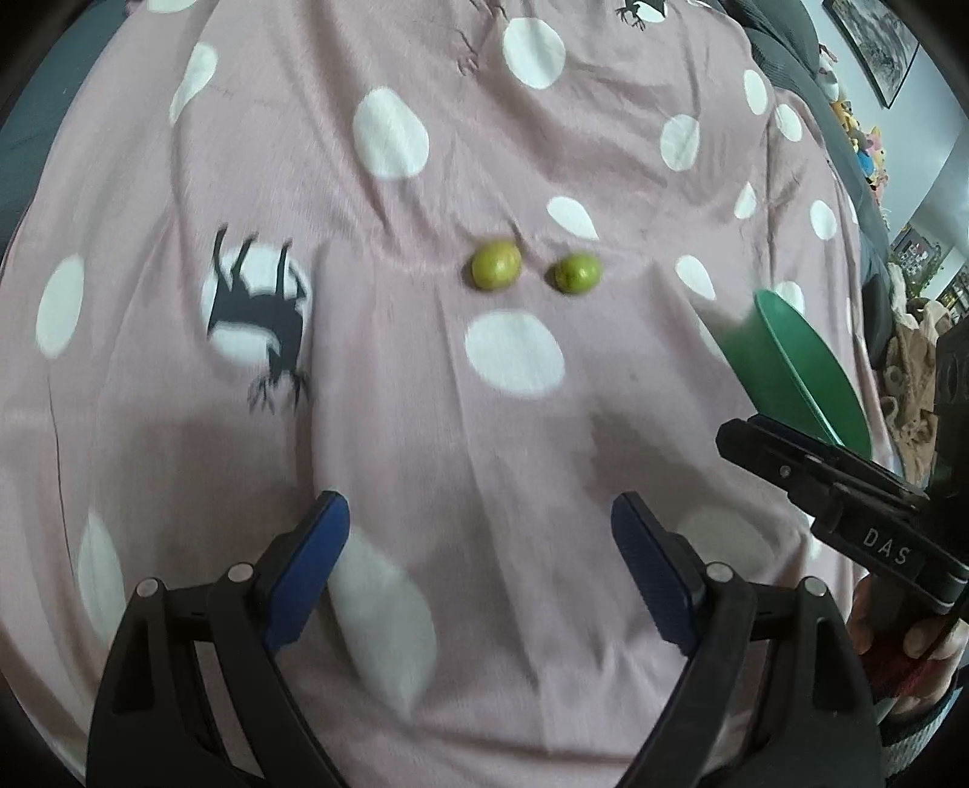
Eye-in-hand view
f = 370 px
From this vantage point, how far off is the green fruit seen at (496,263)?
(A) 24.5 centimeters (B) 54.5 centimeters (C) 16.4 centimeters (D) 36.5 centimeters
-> (A) 24.5 centimeters
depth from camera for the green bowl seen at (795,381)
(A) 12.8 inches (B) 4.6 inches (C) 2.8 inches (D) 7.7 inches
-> (D) 7.7 inches
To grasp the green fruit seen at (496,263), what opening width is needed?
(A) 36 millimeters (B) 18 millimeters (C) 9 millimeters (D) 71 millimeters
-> (A) 36 millimeters
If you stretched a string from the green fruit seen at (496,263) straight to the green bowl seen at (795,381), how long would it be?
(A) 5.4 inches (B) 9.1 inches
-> (B) 9.1 inches
